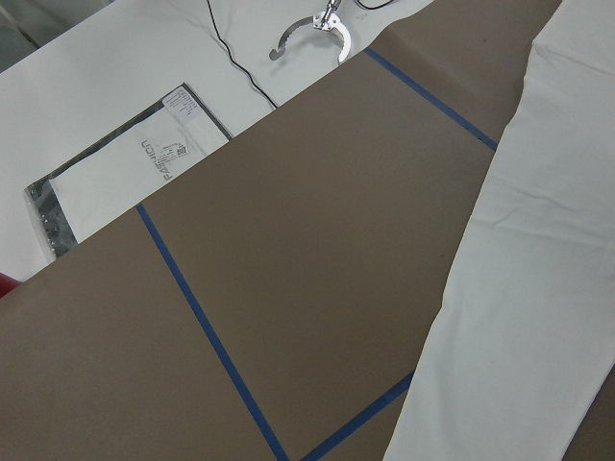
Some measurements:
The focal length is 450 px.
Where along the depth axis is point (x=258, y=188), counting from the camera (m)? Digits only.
0.589
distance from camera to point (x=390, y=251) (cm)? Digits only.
50.7
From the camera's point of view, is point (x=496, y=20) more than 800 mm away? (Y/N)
N
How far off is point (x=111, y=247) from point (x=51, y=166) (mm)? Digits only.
356
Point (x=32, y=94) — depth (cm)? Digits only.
95.0
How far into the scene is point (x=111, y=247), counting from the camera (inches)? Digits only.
23.5
